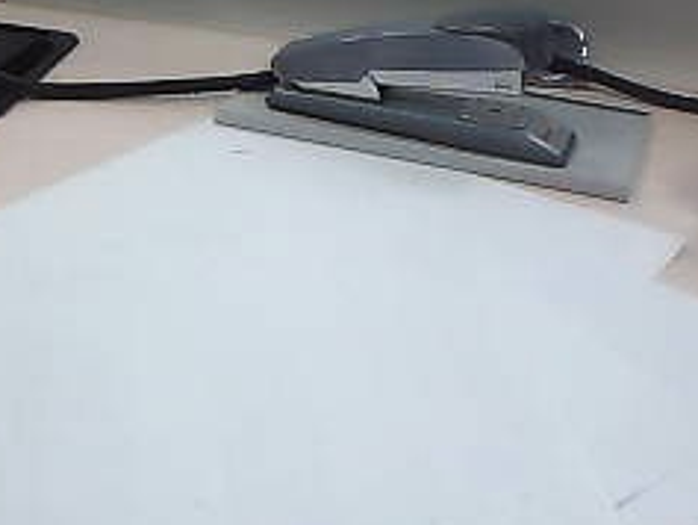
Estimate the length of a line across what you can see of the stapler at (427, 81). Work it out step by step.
Real size ≈ 5.0 cm
Edges: (418, 138), (437, 22)
Size in the image = √((437 − 418)² + (138 − 22)²) = 118 px
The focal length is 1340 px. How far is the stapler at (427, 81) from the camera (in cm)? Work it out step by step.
Depth = focal length × real size ÷ size in the image = 1340 × 5.0 ÷ 118 = 56.8 cm
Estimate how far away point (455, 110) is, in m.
0.577
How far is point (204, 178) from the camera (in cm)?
54.0
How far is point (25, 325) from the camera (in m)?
0.435
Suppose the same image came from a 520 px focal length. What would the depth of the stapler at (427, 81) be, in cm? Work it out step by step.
Depth = focal length × real size ÷ size in the image = 520 × 5.0 ÷ 118 = 22.0 cm
